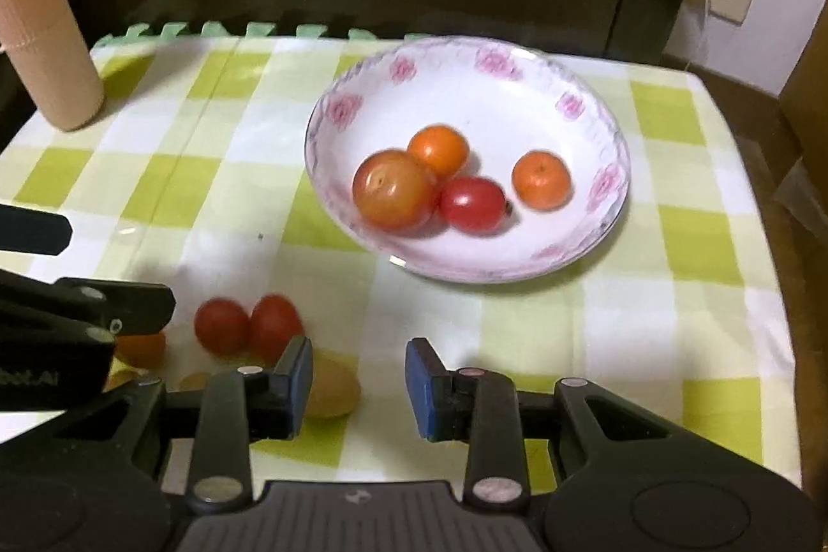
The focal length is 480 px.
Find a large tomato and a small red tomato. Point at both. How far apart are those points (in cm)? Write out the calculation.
Large tomato: pixel (394, 191), depth: about 22.1 cm
Small red tomato: pixel (471, 204), depth: about 22.8 cm
Gap across the image: about 3.9 cm
Depth gap = 22.8 - 22.1 = 0.7 cm
Total distance = sqrt(gap across the image^2 + depth gap^2) = sqrt(3.9^2 + 0.7^2) = 4.0 cm
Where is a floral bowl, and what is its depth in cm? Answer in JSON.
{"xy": [589, 242], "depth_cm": 20.7}
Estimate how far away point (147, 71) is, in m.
0.361
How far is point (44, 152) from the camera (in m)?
0.319
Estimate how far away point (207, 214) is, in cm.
27.6
